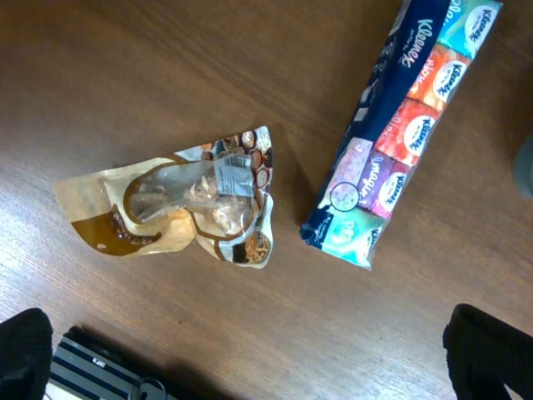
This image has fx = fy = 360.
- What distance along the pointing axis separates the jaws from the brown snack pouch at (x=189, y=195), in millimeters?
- ~252 mm
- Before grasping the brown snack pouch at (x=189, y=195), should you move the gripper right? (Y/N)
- N
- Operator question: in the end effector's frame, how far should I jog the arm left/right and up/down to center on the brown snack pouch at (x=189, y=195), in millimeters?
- 76 mm left, then 79 mm down
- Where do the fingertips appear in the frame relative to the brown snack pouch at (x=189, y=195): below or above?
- below
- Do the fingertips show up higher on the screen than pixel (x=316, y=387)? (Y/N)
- Y
